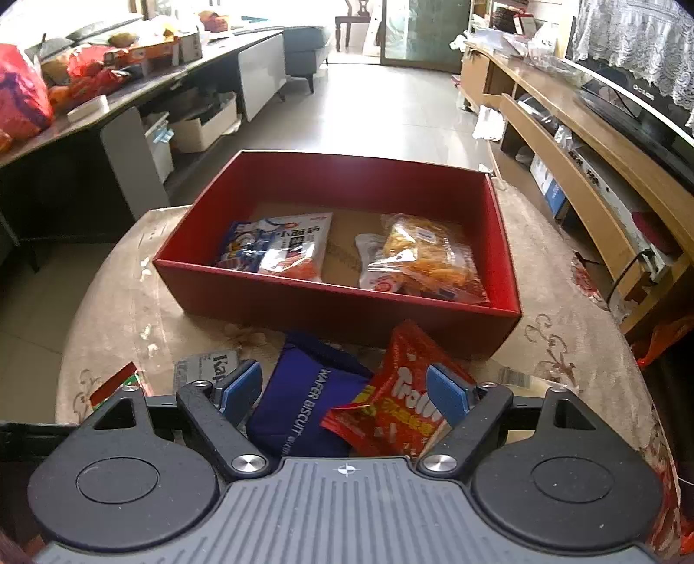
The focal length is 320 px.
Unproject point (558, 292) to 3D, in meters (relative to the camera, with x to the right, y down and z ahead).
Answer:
(0.214, -0.001, 0.279)

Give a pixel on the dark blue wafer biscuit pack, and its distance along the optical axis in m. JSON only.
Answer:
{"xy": [304, 395], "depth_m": 0.205}

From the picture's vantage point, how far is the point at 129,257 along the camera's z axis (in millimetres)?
316

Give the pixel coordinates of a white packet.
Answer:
[373,264]

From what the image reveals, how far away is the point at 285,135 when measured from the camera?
1097mm

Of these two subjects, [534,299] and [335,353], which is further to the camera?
[534,299]

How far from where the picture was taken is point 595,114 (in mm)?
444

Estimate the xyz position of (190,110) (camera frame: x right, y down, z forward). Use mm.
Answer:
(-457, -533, 756)

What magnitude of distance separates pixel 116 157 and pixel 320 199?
38.5 cm

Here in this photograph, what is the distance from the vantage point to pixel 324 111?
125.9 cm

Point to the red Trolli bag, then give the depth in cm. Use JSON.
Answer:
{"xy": [407, 390], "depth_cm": 20.2}

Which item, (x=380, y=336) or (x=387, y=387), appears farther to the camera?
(x=380, y=336)

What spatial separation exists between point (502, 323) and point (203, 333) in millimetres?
233

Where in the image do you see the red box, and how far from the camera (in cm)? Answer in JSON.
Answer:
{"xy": [338, 303], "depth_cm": 21.0}

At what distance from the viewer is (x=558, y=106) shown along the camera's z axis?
40.8 centimetres

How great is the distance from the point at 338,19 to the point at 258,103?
2372mm

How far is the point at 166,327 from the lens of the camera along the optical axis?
0.261 m

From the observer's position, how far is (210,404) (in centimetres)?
7.8

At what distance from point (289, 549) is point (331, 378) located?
17.7cm

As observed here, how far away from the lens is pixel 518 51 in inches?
29.23

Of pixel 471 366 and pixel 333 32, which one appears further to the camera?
pixel 333 32
